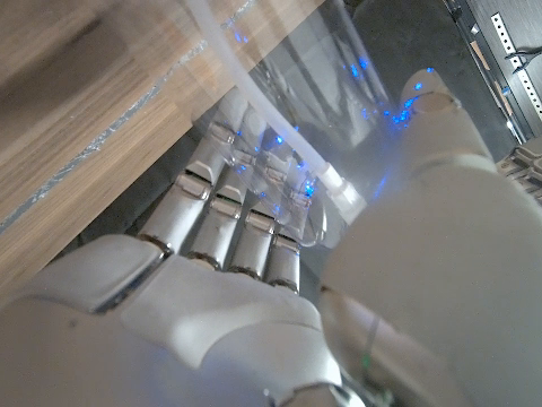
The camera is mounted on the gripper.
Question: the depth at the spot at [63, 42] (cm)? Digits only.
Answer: 12.6

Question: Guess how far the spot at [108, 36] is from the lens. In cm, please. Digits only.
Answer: 14.8

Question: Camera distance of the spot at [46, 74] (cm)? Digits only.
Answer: 13.2

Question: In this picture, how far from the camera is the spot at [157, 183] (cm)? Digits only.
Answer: 48.6

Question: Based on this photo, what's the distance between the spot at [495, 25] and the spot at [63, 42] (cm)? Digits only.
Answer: 257.3

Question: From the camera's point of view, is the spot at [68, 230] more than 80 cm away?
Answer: no

